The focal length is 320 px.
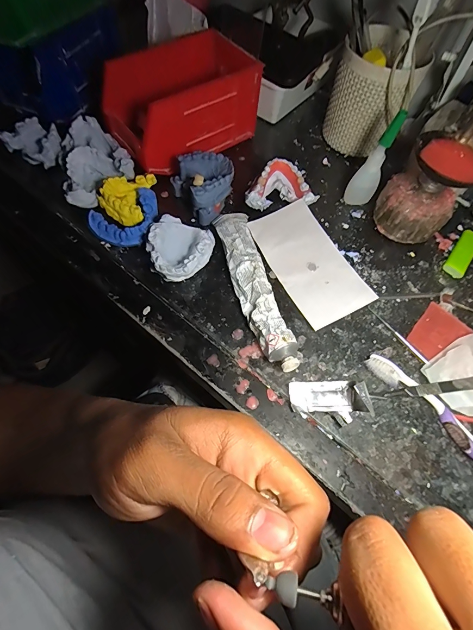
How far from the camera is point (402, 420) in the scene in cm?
28.5

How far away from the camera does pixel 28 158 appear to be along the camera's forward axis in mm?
373

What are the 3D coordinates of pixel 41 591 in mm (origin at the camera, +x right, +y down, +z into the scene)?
(-112, 160, 186)

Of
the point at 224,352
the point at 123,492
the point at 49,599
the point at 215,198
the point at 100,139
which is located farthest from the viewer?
the point at 100,139

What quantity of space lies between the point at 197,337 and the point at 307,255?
0.489ft

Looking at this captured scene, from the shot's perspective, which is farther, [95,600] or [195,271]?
[195,271]

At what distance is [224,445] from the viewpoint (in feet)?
0.483

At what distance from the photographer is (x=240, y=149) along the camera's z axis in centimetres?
43.0

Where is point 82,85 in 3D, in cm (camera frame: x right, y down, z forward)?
(-19.7, -29.5, 41.4)

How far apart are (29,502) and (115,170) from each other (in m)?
0.336

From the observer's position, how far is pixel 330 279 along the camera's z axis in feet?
1.102

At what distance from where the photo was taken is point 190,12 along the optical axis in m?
0.400

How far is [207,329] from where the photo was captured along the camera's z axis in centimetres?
31.4

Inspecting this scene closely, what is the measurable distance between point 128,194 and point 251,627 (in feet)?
1.229

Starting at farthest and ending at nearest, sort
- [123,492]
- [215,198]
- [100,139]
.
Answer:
[100,139] > [215,198] > [123,492]

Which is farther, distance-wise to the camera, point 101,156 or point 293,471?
point 101,156

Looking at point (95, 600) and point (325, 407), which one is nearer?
point (95, 600)

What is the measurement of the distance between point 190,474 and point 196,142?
380 millimetres

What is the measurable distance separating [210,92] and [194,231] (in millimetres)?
157

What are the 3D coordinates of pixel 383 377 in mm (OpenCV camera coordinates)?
(134, 57, 293)

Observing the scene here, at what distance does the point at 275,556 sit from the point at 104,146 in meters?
0.434

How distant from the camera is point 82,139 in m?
0.380

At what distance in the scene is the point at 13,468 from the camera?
0.853 feet
